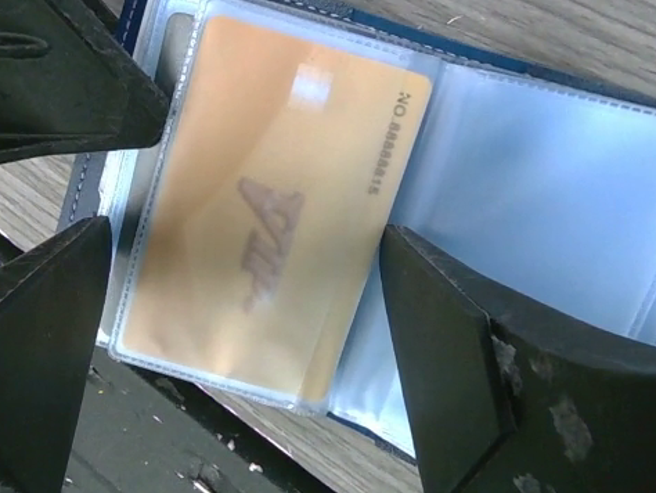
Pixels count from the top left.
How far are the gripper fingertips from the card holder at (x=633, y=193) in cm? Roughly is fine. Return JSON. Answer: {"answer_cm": 9}
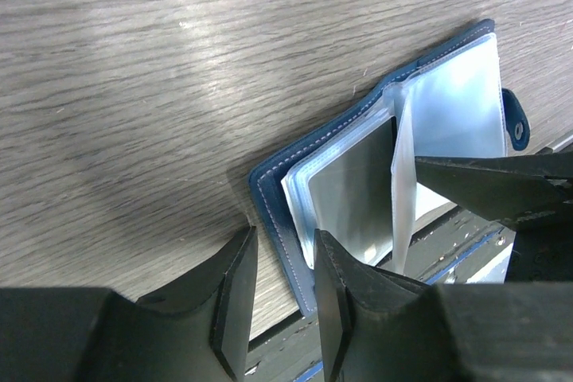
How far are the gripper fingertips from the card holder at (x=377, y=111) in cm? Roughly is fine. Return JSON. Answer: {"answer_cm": 7}
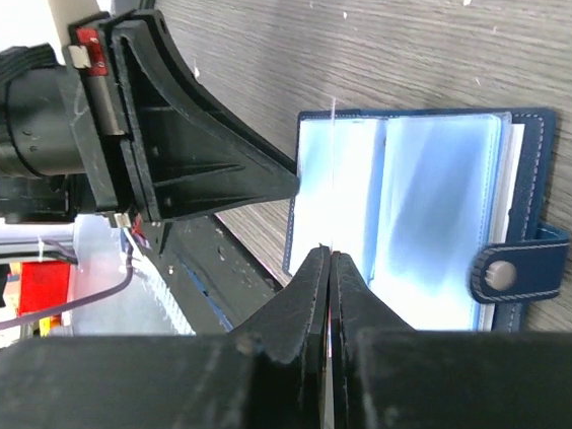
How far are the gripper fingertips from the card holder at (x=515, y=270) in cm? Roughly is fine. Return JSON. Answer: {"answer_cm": 6}
